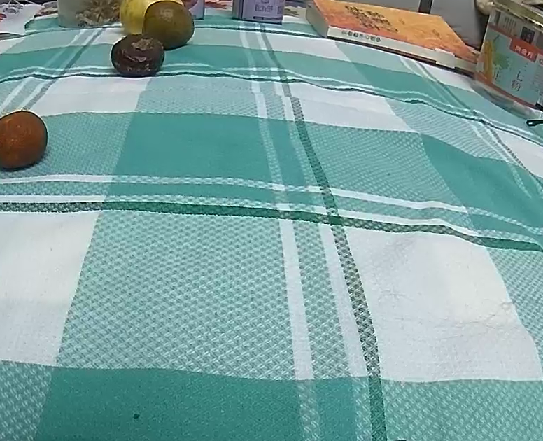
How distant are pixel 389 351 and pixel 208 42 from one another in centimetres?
35.5

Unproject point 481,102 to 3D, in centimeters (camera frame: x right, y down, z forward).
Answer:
(21.8, -13.1, 39.9)

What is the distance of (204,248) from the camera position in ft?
0.525

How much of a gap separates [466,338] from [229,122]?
172 mm

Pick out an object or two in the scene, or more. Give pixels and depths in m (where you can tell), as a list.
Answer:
- small orange fruit (15, 141): 0.181 m
- tin (521, 52)
- book (391, 28): 0.498 m
- yellow fruit (138, 10): 0.373 m

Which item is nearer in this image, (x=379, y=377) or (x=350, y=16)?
(x=379, y=377)

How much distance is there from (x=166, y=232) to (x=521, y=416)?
150mm

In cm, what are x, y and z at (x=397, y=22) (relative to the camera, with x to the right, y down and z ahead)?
(17.8, -27.5, 52.7)

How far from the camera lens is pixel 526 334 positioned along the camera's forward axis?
0.504ft

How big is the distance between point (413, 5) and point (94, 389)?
141.5 cm

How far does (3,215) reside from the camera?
0.161m

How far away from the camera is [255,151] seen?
8.83 inches

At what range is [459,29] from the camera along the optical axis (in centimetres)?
122.8

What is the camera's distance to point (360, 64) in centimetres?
40.7

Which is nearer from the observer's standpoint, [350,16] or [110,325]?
[110,325]

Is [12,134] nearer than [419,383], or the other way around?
[419,383]

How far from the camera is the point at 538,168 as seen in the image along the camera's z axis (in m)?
0.298

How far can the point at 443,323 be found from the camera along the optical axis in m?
0.149
